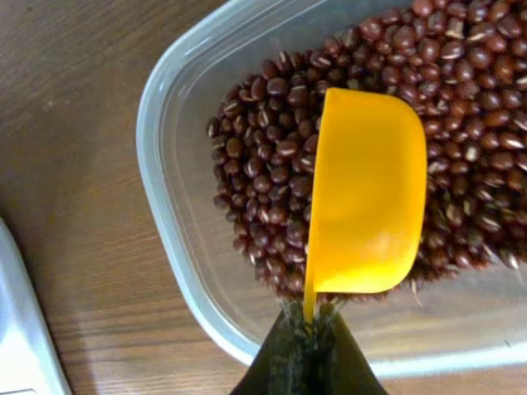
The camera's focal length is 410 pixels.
Advance the TCP 3.4 in along its approach direction: would it remain short of the white scale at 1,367?
[A] No [B] Yes
=> [B] Yes
Looking at this frame, how far are the fingertips from the scoop at 351,263?
=> 0.6 in
What lateral and vertical jog brings the TCP onto the line toward the white scale?
[A] 8.5 in right; 6.5 in down [B] 8.5 in left; 6.5 in up [C] 8.5 in right; 6.5 in up [D] 8.5 in left; 6.5 in down
=> [D] 8.5 in left; 6.5 in down
